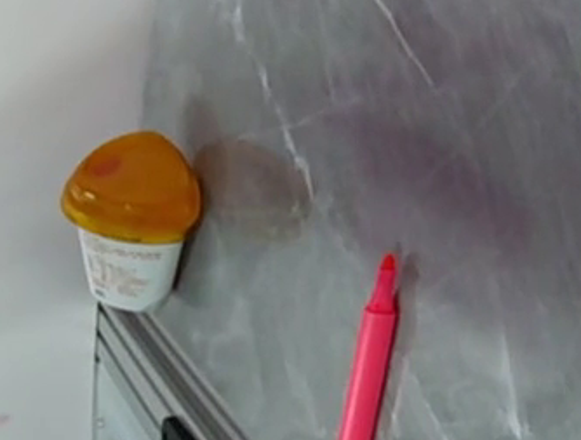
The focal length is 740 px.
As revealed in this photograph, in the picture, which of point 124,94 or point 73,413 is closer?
point 124,94

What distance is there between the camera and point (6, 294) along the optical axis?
2.263 ft

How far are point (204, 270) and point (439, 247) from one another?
24.2 cm

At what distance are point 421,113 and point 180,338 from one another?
30.8 centimetres

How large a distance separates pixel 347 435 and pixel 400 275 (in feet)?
0.271

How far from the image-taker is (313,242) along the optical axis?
39.2cm

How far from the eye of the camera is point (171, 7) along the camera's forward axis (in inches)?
22.70

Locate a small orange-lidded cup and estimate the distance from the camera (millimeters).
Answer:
(131,214), 469 millimeters

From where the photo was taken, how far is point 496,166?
27.8cm

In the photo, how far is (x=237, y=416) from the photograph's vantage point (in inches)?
18.63

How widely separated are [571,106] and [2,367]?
0.642 m

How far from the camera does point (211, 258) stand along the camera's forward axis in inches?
19.90

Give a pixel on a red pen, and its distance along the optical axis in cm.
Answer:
(364,376), 33.5 cm

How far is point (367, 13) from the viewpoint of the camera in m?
0.349

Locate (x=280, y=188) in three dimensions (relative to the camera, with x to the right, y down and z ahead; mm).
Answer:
(-5, -18, 420)

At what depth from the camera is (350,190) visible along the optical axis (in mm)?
362

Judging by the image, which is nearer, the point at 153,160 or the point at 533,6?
the point at 533,6

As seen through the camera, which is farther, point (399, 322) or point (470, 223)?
point (399, 322)

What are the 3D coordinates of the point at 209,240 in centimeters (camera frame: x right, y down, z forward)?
(-5.5, 1.4, 50.6)
